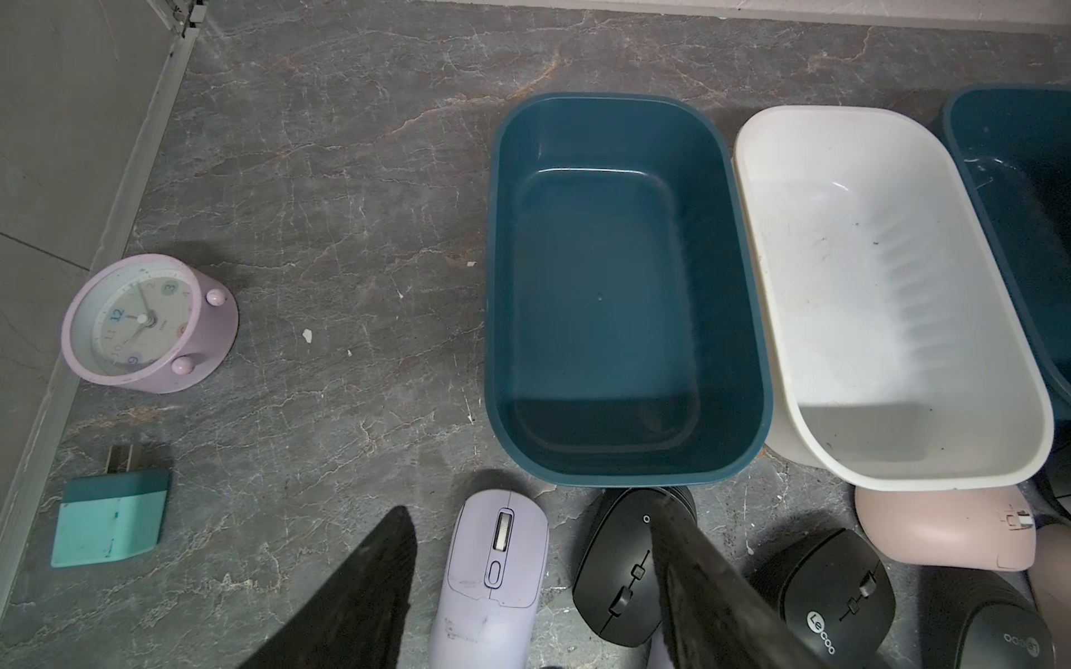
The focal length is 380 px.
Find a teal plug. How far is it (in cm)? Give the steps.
Position in the image: (109, 521)
Edge pixels: (103, 562), (122, 448)
Size in the image = sqrt((122 - 103)**2 + (562 - 448)**2) = 116 px
Real size ~ 6.7 cm
Depth = focal length * real size / size in the image = 380 * 6.7 / 116 = 21.9 cm
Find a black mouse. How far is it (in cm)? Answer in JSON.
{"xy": [615, 588], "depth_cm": 21.9}
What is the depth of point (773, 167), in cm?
31.8
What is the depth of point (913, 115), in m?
0.367
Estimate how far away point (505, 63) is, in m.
0.359
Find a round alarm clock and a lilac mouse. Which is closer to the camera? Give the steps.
Round alarm clock: at (150, 321), depth ~ 24.9 cm
Lilac mouse: at (496, 563), depth ~ 21.2 cm
Depths: 21.2 < 24.9
Answer: lilac mouse
